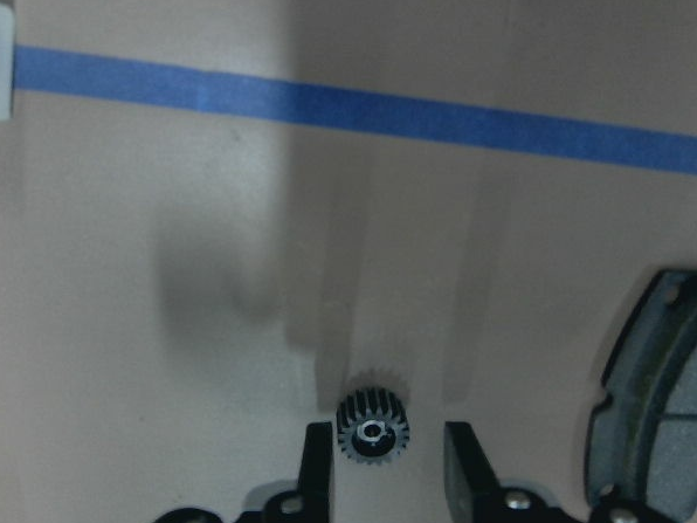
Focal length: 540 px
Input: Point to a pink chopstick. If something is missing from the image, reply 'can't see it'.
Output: can't see it
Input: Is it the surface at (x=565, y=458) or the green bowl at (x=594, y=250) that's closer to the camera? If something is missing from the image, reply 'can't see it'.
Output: can't see it
